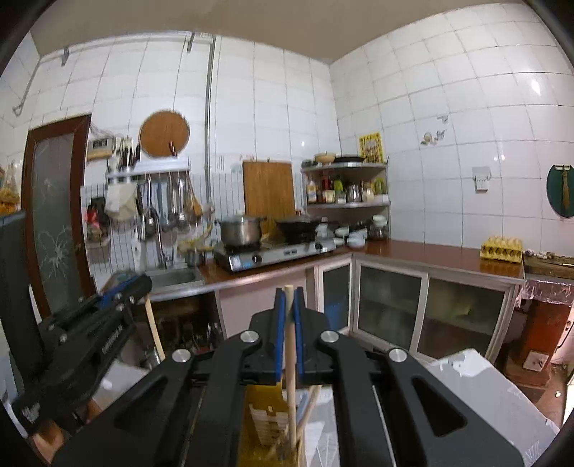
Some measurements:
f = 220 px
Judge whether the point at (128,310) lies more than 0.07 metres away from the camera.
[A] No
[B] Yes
B
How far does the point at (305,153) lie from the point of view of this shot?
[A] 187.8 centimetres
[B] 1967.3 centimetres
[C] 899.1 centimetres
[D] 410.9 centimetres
A
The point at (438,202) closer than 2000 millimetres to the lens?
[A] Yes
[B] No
A
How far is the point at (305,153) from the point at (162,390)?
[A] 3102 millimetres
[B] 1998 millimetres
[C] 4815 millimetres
B
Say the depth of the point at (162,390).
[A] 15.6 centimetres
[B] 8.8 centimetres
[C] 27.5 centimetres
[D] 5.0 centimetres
D
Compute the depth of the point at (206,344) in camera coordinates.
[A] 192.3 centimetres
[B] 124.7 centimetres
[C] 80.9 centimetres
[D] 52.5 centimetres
B
